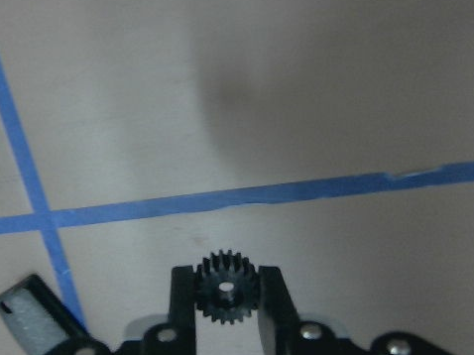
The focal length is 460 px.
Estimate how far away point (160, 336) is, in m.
0.111
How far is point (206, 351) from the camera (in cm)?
10.7
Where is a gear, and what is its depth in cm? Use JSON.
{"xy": [228, 287], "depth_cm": 14.2}
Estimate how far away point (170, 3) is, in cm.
20.0
